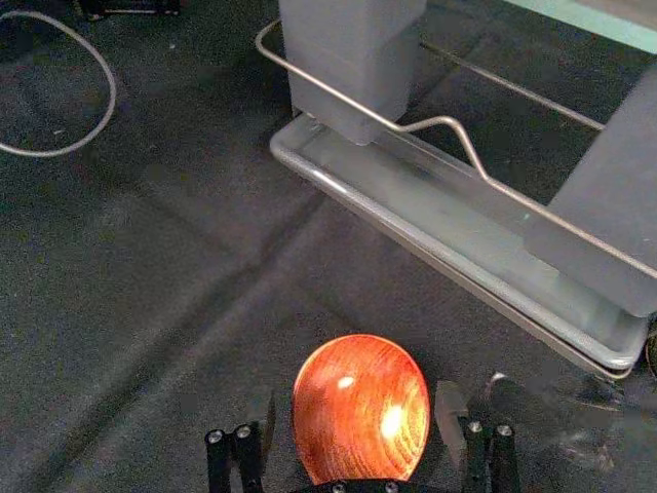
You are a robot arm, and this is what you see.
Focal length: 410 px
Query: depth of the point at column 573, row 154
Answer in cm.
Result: about 29.0 cm
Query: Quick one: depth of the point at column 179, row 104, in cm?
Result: about 31.7 cm
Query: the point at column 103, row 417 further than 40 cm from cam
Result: nope
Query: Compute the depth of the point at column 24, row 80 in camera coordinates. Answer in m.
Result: about 0.332 m
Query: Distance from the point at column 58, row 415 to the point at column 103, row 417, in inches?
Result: about 0.9 in
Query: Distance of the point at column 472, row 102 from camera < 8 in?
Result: nope
